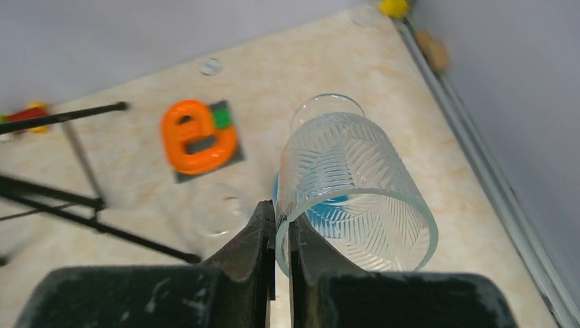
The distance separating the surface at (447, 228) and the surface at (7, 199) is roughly 22.3 inches.
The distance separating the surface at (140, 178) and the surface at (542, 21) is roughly 25.4 inches.
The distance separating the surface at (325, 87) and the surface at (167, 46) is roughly 12.2 inches.
